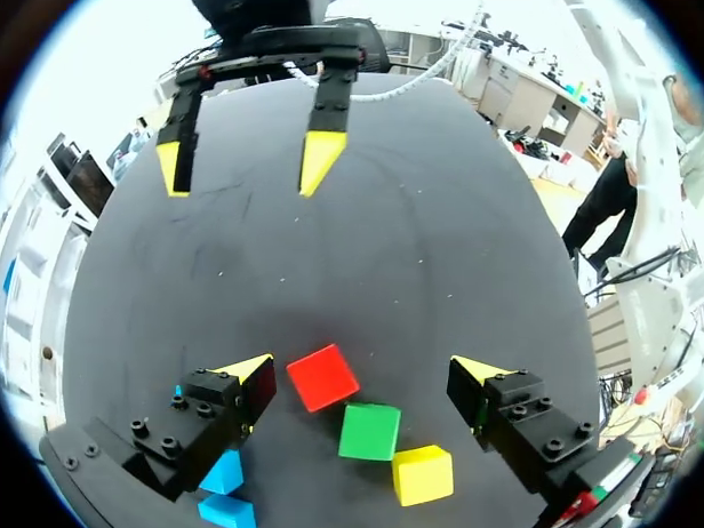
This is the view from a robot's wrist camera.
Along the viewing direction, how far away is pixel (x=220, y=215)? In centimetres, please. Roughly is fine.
21
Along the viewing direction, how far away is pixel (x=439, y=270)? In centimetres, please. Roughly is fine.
18
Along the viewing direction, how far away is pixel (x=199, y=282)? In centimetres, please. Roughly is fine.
18
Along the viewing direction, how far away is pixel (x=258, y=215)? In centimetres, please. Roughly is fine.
21
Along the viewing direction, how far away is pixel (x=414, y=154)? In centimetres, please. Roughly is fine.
25
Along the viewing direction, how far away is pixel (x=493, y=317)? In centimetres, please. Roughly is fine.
16
